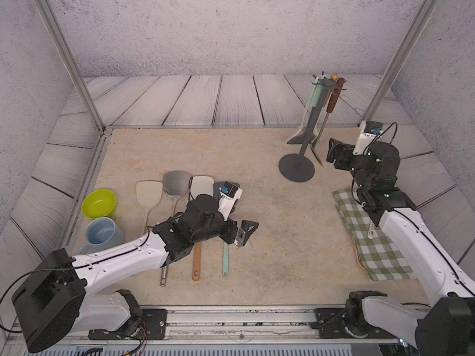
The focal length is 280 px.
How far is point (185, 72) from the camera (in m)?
1.07
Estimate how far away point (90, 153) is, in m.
1.21
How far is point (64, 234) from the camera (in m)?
0.97
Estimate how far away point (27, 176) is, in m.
0.79
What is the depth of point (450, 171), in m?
0.81
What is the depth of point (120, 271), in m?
0.49
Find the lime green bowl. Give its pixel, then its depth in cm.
(99, 203), 97.8 cm
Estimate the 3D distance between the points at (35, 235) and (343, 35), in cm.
118.4
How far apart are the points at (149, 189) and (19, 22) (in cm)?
62.7
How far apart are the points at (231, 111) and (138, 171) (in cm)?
46.2
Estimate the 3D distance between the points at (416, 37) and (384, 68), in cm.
14.5
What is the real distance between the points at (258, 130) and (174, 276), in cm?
68.8
